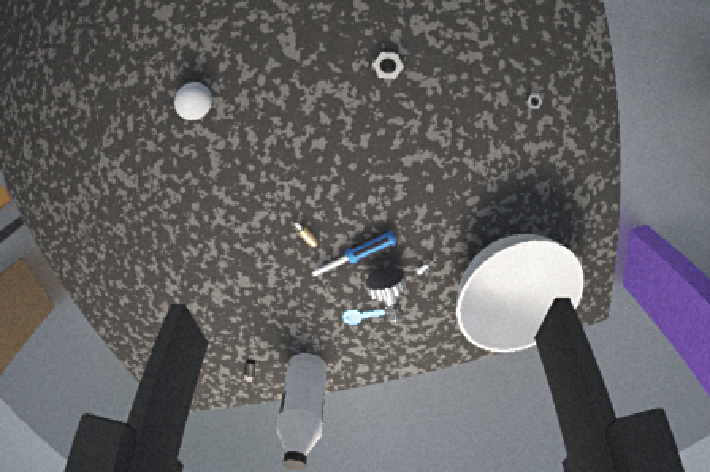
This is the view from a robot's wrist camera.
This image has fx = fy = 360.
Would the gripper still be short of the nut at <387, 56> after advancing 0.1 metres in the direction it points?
Yes.

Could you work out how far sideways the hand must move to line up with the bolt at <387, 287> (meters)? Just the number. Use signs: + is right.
+0.016

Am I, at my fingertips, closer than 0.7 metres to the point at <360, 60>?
Yes.

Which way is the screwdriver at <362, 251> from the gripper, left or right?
left

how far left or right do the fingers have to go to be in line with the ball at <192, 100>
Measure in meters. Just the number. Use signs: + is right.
-0.173

